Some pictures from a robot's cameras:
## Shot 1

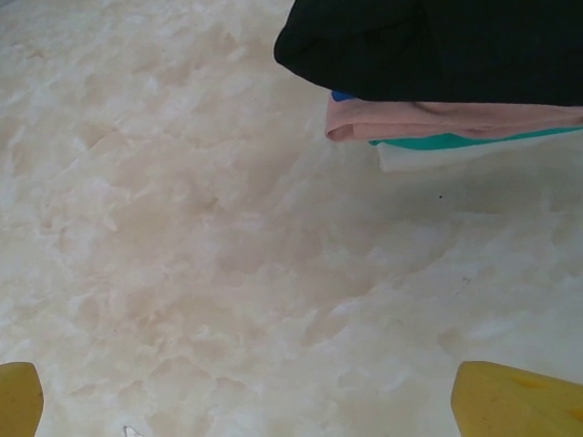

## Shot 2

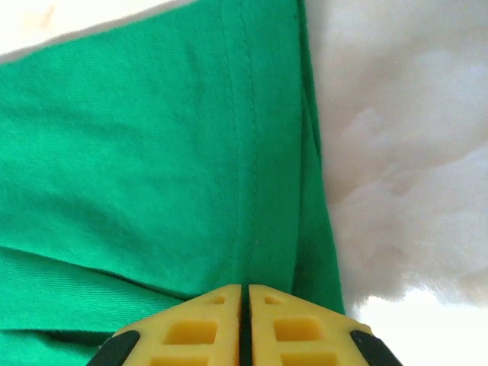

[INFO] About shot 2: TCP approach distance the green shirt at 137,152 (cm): 3.3
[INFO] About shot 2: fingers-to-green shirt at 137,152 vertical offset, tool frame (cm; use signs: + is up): 3.6
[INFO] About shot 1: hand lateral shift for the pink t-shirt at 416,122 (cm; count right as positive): 8.1
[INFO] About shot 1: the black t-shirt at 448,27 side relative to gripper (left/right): right
